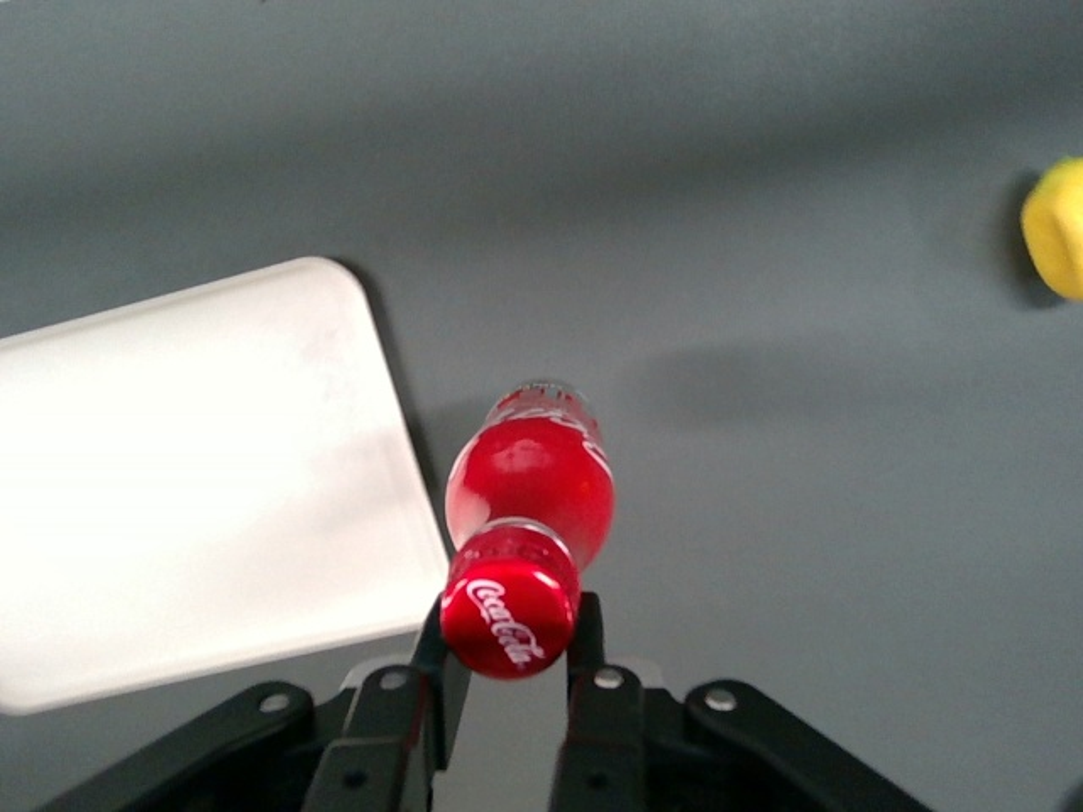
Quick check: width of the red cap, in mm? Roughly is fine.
26 millimetres
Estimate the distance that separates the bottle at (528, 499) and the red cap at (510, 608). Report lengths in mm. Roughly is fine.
45 millimetres
